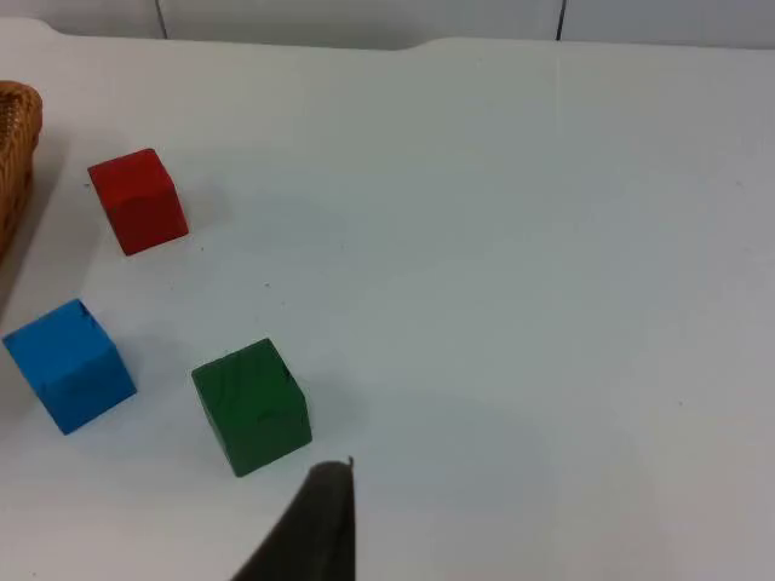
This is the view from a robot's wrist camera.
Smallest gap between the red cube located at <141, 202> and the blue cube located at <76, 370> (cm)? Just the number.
8.5

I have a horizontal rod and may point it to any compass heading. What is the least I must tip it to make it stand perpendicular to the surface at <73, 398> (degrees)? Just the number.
2

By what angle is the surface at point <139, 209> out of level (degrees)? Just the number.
89

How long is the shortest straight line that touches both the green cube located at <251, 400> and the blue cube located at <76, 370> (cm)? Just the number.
5.1

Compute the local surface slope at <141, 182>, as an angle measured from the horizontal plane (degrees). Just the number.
1

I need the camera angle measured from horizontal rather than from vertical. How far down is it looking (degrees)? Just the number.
49

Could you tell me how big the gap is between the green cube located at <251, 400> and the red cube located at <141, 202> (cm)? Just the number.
15.7

